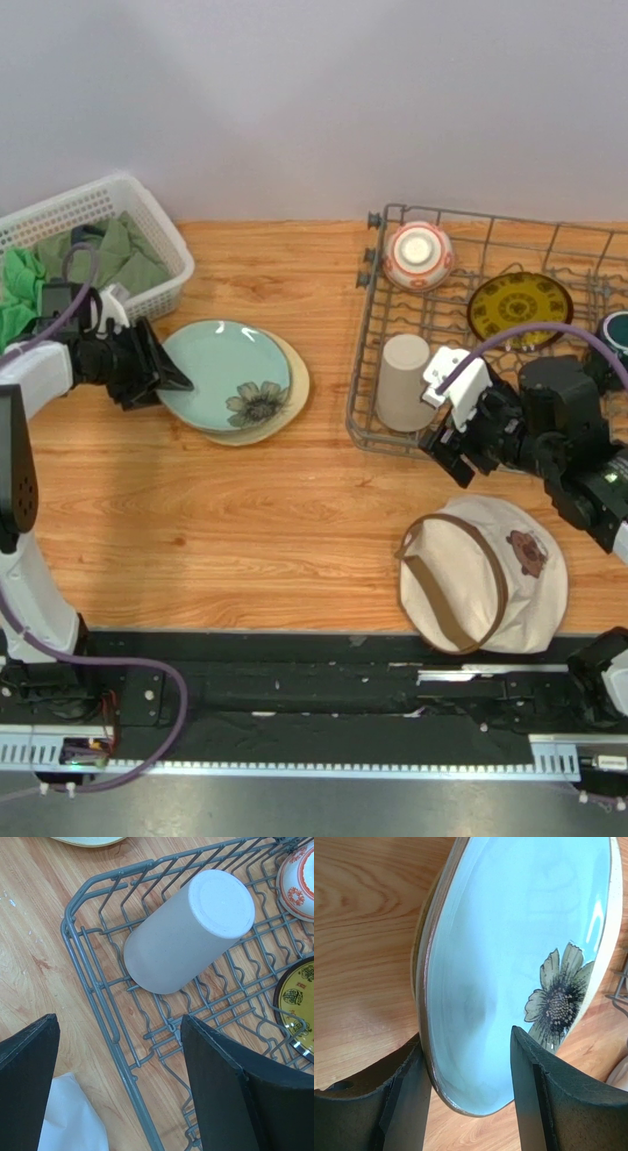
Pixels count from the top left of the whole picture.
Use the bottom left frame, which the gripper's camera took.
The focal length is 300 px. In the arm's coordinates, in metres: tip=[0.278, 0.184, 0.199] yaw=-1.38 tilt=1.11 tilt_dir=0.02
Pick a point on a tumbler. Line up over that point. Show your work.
Tumbler: pixel (187, 930)
Going straight down, the gripper lands at: (68, 1037)
Offset right in the image ≈ 0.072 m
Offset up in the image ≈ 0.079 m
Image right, in the arm's axes = (cos(yaw), sin(yaw)) = (cos(-1.38), sin(-1.38)) = (0.190, -0.982)
Image up, in the arm's axes = (-sin(yaw), cos(yaw)) = (0.982, 0.190)
Move = offset right × image right + offset up × image up = 0.072 × (0.190, -0.982) + 0.079 × (0.982, 0.190) = (0.091, -0.056) m
New position = tip + move = (0.278, 0.184) + (0.091, -0.056) = (0.369, 0.128) m
Length of the move = √(0.091² + (-0.056)²) = 0.107 m
Lined up to begin with (within 0.02 m)? 0.107 ≥ 0.02, so no
